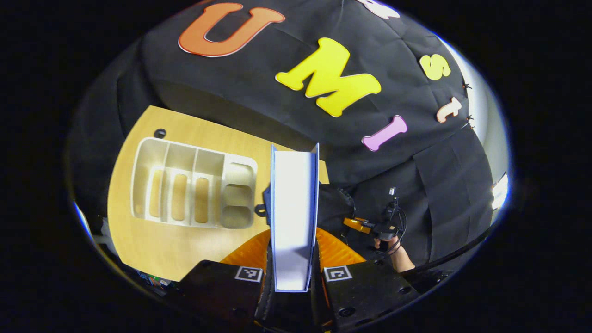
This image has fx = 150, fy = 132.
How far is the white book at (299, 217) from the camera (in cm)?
12.7
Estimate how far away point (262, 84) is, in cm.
44.4
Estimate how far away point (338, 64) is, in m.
0.371
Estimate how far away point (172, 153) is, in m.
0.319
